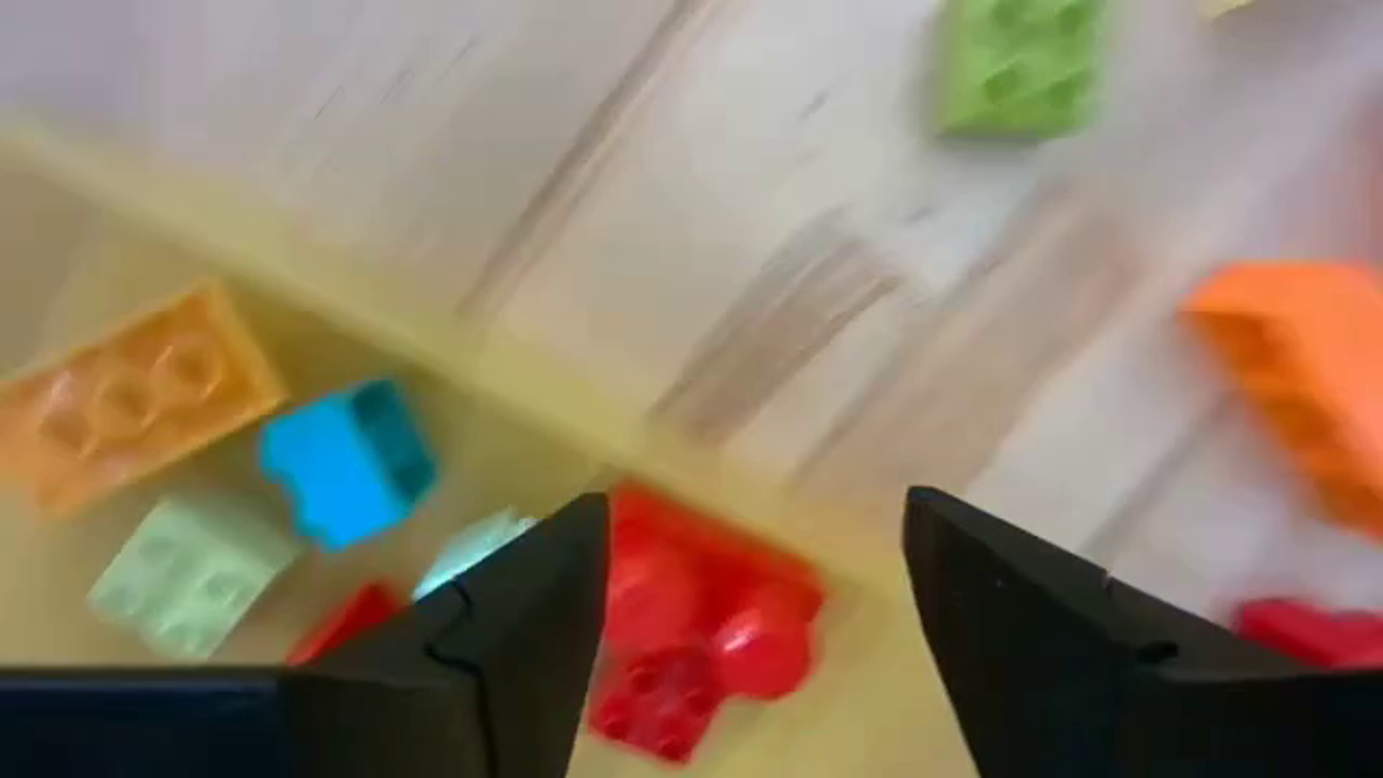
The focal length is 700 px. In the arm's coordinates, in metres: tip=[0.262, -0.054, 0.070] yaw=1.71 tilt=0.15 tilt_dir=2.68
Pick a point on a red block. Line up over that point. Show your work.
Red block: pixel (703, 627)
Spot straight below the gripper: (708, 397)
Error right in the picture ≈ -0.004 m
Error up in the picture ≈ -0.053 m
Picture right, in the arm's axes = (cos(yaw), sin(yaw)) = (cos(1.71), sin(1.71)) = (-0.139, 0.990)
Picture up, in the arm's axes = (-sin(yaw), cos(yaw)) = (-0.990, -0.139)
Move = error right × picture right + error up × picture up = -0.004 × (-0.139, 0.990) + (-0.053) × (-0.990, -0.139) = (0.053, 0.003) m
New position = tip + move = (0.262, -0.054) + (0.053, 0.003) = (0.315, -0.051) m
Length of the move = √(0.053² + 0.003²) = 0.053 m
Lined up before the move (within 0.02 m)? 0.053 ≥ 0.02, so no
